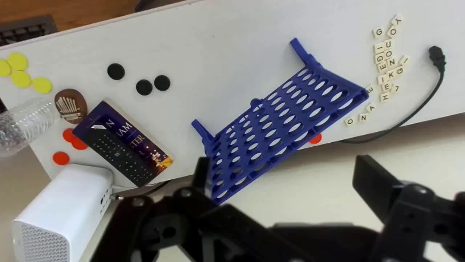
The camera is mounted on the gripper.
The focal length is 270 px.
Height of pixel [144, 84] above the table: 0.000 m
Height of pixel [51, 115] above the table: 0.035 m
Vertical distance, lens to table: 0.547 m
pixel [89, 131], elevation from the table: 0.055 m
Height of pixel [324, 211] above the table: 0.143 m
